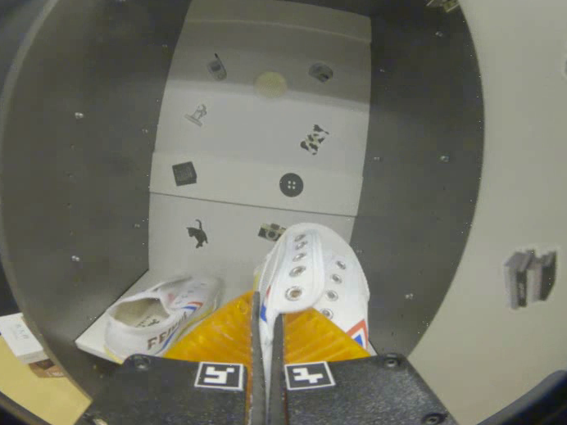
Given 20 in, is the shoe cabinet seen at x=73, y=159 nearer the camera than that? Yes
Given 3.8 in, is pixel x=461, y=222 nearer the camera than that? No
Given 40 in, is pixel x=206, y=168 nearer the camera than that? Yes
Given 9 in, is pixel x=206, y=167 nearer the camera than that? No
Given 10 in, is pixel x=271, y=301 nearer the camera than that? Yes
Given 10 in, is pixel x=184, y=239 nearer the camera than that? No
